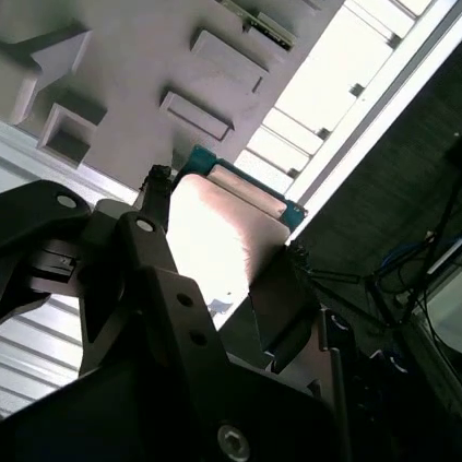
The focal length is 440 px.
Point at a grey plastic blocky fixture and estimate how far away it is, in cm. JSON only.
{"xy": [62, 137], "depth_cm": 33.7}
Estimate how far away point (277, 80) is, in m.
0.321
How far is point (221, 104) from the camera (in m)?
0.332
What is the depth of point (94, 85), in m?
0.327
